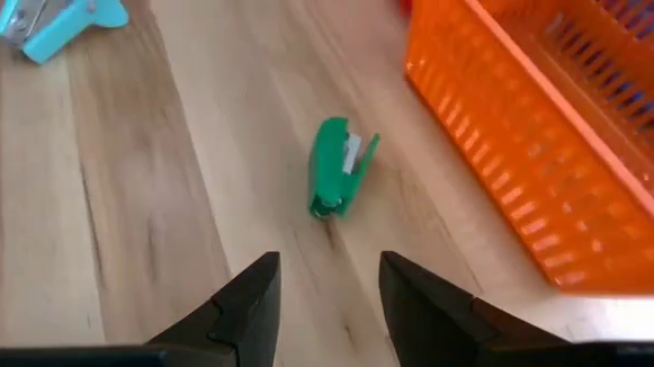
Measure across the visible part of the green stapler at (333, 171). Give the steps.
Physical span ~ 3.7 cm
Edge pixels: (314, 216), (350, 132)
Span in pixels = sqrt((350 - 314)**2 + (216 - 132)**2) = 91 px
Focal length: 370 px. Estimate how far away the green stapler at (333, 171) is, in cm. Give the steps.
Distance = focal length * physical span / span in pixels = 370 * 3.7 / 91 = 15.0 cm
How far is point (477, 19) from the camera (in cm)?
12.2
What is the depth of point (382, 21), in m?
0.202
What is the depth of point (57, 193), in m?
0.136
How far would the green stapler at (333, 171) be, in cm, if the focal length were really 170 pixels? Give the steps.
Distance = focal length * physical span / span in pixels = 170 * 3.7 / 91 = 6.9 cm
